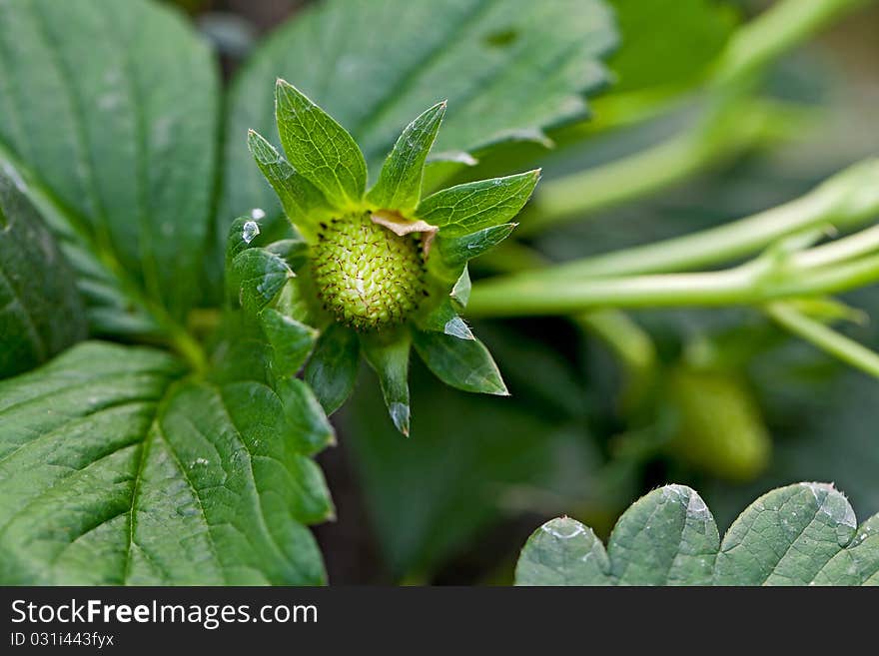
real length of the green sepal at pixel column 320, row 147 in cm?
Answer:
1.3 centimeters
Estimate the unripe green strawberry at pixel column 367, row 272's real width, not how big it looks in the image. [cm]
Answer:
1.1 centimeters
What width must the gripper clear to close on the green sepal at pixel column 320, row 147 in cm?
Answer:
0.6 centimeters
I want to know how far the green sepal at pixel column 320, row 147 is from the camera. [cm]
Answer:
12.5 centimeters
